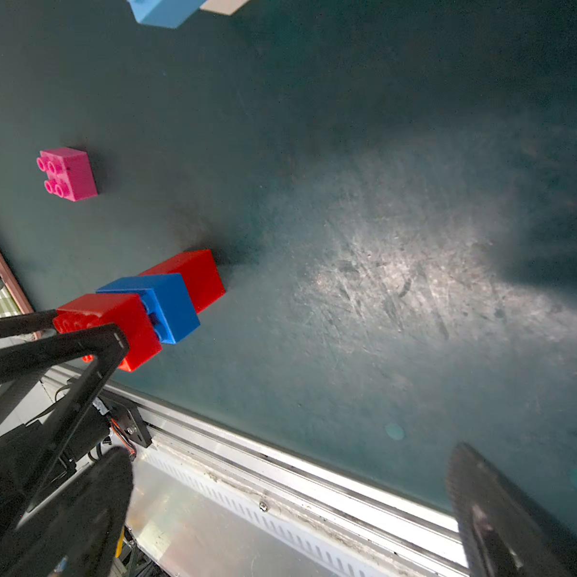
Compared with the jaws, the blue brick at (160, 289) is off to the left.
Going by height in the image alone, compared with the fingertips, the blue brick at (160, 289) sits higher.
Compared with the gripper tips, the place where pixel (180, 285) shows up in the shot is higher.
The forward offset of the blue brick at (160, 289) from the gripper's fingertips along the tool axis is 0.090 metres.
